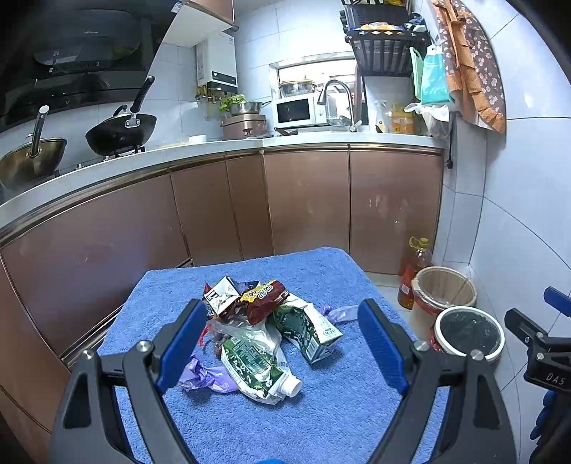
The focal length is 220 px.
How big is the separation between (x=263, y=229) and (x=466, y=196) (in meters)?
1.012

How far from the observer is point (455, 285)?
0.702m

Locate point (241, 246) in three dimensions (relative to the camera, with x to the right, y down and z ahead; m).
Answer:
(-0.192, 0.026, 1.017)

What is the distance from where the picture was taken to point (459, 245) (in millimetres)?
701

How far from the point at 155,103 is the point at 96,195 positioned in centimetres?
95.6

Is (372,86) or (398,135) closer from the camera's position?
(398,135)

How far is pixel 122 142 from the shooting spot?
0.598m

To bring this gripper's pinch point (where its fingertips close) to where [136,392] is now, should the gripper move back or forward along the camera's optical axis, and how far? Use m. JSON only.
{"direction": "back", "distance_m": 0.085}

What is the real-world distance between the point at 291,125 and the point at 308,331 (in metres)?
1.523

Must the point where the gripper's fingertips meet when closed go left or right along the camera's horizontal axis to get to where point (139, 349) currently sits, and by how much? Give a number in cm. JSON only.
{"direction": "left", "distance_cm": 5.6}

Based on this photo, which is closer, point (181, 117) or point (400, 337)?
point (400, 337)

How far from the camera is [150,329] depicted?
35.5 centimetres

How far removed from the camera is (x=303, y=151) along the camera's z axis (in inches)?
39.57

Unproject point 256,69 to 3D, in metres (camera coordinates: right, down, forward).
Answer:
(-0.207, -1.386, 1.369)

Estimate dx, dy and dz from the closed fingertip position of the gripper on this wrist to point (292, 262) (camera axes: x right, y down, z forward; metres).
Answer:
(0.027, 0.020, 0.427)

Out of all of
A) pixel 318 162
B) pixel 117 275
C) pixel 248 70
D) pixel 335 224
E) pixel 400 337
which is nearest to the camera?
pixel 400 337

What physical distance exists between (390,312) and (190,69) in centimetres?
175.0

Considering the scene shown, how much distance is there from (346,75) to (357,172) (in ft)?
3.400

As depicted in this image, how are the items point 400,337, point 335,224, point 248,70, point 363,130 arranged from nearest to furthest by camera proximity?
point 400,337 → point 335,224 → point 363,130 → point 248,70

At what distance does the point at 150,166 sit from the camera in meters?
0.529

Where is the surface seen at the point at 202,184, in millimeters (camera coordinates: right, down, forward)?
(-292, -205, 748)

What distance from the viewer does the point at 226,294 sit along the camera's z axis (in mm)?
324

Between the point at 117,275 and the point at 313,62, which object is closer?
the point at 117,275

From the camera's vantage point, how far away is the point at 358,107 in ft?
4.026

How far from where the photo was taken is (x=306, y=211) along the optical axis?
1.133 metres

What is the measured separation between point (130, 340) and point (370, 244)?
3.490 feet

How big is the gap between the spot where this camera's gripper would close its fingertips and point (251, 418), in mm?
208
